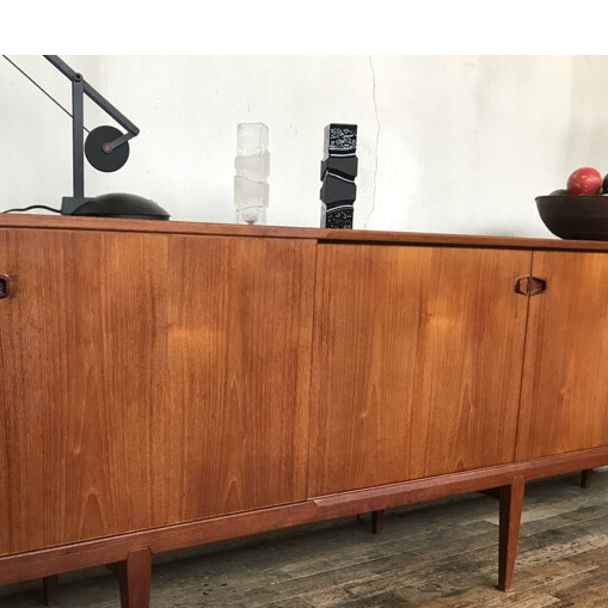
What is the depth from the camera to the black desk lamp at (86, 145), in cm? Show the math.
Opposite edges: (58, 56), (58, 214)
True size parallel to the image plane ≈ 30.1 cm
Size in pixels = 214 − 56 = 158 px
Focal length ≈ 800 px
Depth = focal length × true size / size in pixels = 800 × 30.1 / 158 = 152.4 cm
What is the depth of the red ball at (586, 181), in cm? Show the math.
Opposite edges: (566, 181), (602, 181)
True size parallel to the image plane ≈ 9.7 cm
Size in pixels = 602 − 566 = 36 px
Depth = focal length × true size / size in pixels = 800 × 9.7 / 36 = 215.6 cm
